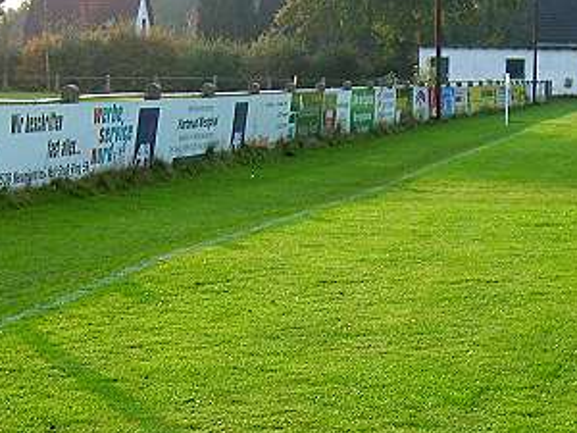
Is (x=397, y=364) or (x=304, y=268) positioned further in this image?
(x=304, y=268)

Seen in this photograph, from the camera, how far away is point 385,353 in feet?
28.4

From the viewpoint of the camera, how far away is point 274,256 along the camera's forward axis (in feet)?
42.8

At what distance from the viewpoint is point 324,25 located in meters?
74.1

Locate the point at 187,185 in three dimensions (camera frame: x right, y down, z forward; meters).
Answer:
(-1.56, -0.48, 21.55)

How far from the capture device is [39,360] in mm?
8457

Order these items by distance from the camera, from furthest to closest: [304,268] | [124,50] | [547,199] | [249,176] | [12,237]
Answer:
1. [124,50]
2. [249,176]
3. [547,199]
4. [12,237]
5. [304,268]

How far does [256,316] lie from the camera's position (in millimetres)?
9906

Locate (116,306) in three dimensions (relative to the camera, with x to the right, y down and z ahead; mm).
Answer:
(-1282, 675, 10359)

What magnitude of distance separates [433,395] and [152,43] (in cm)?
5784

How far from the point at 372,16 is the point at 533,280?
202 feet

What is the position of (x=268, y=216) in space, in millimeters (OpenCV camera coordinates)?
(-245, 1, 16904)

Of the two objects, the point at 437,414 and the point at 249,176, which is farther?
the point at 249,176

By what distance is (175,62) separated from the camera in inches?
2521

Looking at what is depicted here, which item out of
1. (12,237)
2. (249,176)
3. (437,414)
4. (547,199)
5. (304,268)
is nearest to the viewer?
(437,414)

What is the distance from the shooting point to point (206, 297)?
1076cm

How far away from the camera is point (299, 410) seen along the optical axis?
7.24m

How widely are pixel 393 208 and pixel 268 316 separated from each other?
8025 mm

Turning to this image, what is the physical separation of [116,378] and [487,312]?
3.18 m

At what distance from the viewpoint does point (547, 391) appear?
25.0ft

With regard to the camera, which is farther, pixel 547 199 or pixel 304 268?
pixel 547 199

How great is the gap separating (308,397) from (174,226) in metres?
8.49

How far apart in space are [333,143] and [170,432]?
2536cm
